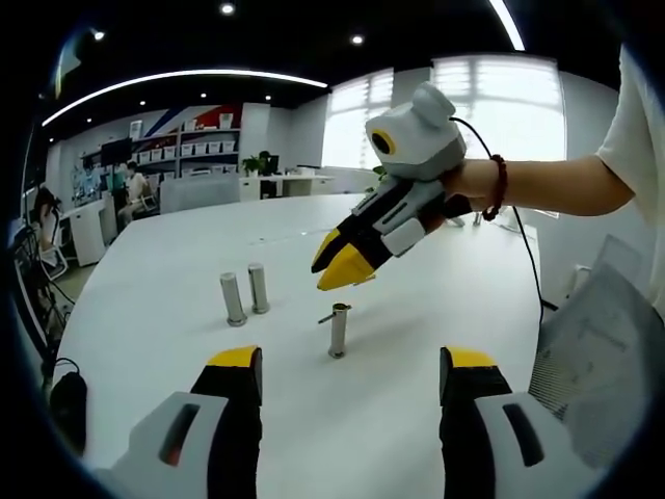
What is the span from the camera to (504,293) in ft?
1.162

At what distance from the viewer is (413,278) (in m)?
0.396

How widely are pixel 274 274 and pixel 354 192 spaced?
3425 millimetres

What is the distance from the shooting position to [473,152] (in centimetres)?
202.5

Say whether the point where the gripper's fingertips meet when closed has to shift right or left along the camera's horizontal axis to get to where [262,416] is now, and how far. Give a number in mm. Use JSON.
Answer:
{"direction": "left", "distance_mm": 75}

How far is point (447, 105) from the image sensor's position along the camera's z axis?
0.130m

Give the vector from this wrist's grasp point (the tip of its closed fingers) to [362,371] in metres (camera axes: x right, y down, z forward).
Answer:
(0.010, 0.060, 0.082)

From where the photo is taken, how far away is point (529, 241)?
819 millimetres

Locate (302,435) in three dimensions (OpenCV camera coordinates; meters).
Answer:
(-0.036, 0.143, 0.127)

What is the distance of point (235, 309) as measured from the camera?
0.757 ft

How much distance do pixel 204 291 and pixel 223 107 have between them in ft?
18.536

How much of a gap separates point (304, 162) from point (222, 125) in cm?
223.3

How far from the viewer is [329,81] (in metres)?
3.550

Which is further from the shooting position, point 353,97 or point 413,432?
point 353,97

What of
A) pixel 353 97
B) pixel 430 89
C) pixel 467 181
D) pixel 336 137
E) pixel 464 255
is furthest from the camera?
pixel 336 137

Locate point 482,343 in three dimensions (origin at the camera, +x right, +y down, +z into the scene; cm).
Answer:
(17.7, 11.9, 23.3)

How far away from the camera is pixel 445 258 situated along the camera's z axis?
1.659ft

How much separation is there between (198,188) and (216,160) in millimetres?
4244

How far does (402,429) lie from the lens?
0.445 ft

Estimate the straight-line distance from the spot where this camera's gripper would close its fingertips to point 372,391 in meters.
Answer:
0.094

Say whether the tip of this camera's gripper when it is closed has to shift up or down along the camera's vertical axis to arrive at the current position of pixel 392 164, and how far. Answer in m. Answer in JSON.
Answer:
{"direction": "up", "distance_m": 0.141}

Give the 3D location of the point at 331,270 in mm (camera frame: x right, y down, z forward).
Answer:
(-13, 14, 183)

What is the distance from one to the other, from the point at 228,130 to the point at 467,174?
5414 mm

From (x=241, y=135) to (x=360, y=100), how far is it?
2.869m

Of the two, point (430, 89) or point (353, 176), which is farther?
point (353, 176)

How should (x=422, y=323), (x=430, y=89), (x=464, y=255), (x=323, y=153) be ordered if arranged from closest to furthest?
1. (x=430, y=89)
2. (x=422, y=323)
3. (x=464, y=255)
4. (x=323, y=153)
